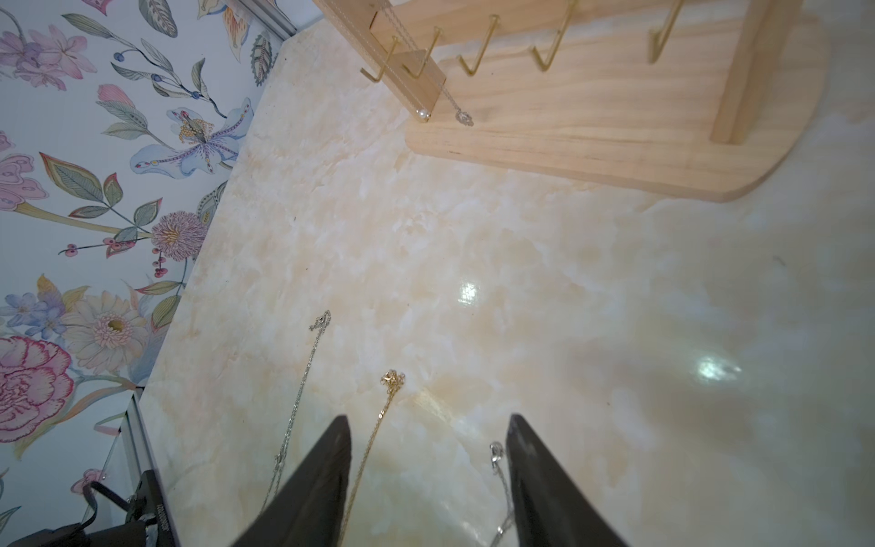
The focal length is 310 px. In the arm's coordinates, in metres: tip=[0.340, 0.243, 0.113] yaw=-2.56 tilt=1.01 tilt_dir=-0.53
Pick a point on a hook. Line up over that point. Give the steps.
Hook: pixel (490, 31)
Spot straight below the gripper: (533, 421)
Gap right in the image ≈ 0.027 m (measured in the arm's xy plane; from this camera angle, the point appears left of the landing spot)
Gap up in the image ≈ 0.177 m
Image right, in the arm's axes = (cos(yaw), sin(yaw)) = (cos(-2.56), sin(-2.56)) = (-0.836, -0.549)
Image up, in the arm's axes = (-sin(yaw), cos(yaw)) = (0.549, -0.836)
Move = gap right × image right + gap up × image up = 0.027 × (-0.836, -0.549) + 0.177 × (0.549, -0.836) = (0.075, -0.163) m
Goal = tip + move = (0.340, 0.243) + (0.075, -0.163) = (0.415, 0.080) m
Length of the move = √(0.075² + (-0.163)²) = 0.179 m
Lined up already (within 0.02 m)? 0.179 ≥ 0.02, so no
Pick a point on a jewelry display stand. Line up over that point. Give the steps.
Jewelry display stand: pixel (685, 120)
Spot straight below the gripper: (533, 421)
Gap right in the image ≈ 0.100 m
Gap up in the image ≈ 0.133 m
Image right, in the arm's axes = (cos(yaw), sin(yaw)) = (cos(-2.56), sin(-2.56)) = (-0.836, -0.549)
Image up, in the arm's axes = (-sin(yaw), cos(yaw)) = (0.549, -0.836)
Move = gap right × image right + gap up × image up = 0.100 × (-0.836, -0.549) + 0.133 × (0.549, -0.836) = (-0.011, -0.166) m
Goal = tip + move = (0.340, 0.243) + (-0.011, -0.166) = (0.329, 0.077) m
Length of the move = √((-0.011)² + (-0.166)²) = 0.166 m
Lined up already (within 0.02 m)? 0.166 ≥ 0.02, so no
